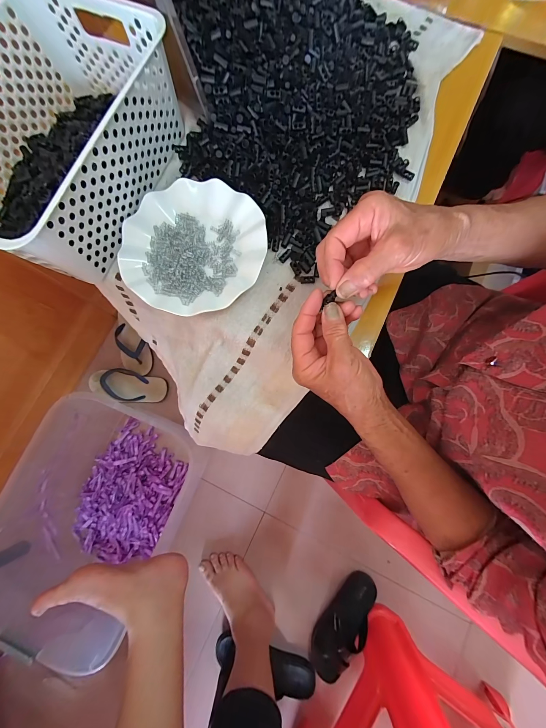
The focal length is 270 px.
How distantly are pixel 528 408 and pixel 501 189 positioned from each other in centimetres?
87.6

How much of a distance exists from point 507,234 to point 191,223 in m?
0.361

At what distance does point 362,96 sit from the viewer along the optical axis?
0.375m

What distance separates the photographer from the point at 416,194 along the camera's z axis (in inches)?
14.74

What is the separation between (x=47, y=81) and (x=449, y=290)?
632 mm

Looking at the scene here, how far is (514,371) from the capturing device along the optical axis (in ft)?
0.868

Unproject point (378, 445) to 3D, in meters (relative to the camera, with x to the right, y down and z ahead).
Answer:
(0.107, 0.084, 0.277)

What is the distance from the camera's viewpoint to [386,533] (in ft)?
1.056

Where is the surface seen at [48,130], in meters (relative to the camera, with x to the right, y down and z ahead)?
(-0.319, -0.331, 0.386)

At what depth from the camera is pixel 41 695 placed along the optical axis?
0.713 m

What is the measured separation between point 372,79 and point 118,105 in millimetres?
346

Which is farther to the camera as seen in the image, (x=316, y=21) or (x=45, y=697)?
(x=45, y=697)

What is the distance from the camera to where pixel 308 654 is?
0.699m

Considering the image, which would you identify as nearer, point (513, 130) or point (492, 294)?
point (492, 294)

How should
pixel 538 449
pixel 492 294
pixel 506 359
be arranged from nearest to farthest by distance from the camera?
1. pixel 538 449
2. pixel 506 359
3. pixel 492 294

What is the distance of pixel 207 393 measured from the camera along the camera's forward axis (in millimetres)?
383

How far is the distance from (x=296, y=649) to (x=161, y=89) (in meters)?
1.143

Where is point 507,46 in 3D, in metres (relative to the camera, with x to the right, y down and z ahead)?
(0.373, -0.504, 0.432)

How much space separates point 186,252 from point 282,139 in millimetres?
204

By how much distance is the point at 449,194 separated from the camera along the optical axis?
0.698 metres

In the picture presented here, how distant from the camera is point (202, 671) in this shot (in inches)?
25.54

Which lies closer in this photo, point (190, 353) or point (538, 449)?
point (538, 449)

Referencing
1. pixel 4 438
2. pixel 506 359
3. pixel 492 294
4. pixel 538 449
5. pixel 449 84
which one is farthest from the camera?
pixel 4 438
